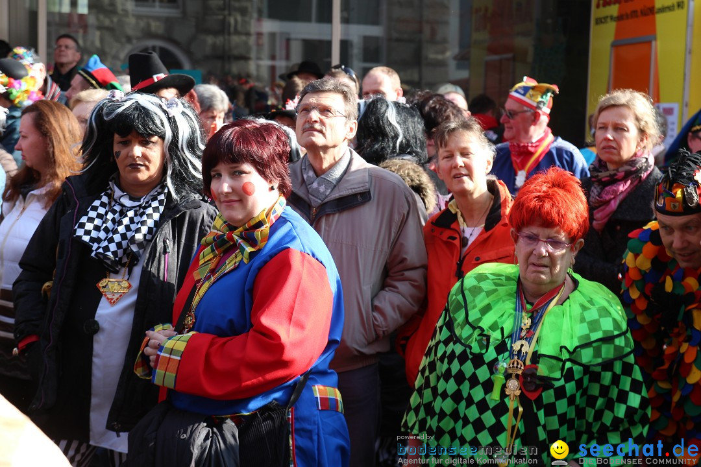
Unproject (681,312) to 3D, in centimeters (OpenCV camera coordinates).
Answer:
(128, 30, 298)

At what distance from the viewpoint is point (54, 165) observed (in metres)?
4.17

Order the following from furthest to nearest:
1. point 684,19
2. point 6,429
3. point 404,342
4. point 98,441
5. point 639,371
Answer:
point 684,19, point 404,342, point 98,441, point 639,371, point 6,429

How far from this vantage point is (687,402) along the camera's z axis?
9.64 ft

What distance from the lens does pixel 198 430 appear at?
2488 mm

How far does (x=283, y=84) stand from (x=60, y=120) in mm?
5853

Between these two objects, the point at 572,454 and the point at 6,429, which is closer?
the point at 6,429

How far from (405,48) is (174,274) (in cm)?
777

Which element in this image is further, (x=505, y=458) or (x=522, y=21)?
(x=522, y=21)

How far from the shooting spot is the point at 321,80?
3.83 metres

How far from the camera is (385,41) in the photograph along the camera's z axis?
1019 cm

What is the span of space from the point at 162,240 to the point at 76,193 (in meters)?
0.49

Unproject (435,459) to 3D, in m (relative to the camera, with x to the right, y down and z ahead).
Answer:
(0.31, 0.82, 2.78)

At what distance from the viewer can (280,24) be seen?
10016 mm

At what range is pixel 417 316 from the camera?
147 inches

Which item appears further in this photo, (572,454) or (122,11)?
(122,11)

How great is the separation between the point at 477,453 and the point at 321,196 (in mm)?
1459

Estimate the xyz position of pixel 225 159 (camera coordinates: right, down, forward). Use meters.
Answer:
(-0.44, -0.26, 2.70)

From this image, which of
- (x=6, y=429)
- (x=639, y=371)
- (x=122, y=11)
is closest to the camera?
(x=6, y=429)

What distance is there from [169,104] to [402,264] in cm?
127

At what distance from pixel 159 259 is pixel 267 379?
0.86 metres

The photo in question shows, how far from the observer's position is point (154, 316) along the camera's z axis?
305cm

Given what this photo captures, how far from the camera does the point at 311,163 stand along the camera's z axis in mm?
3754
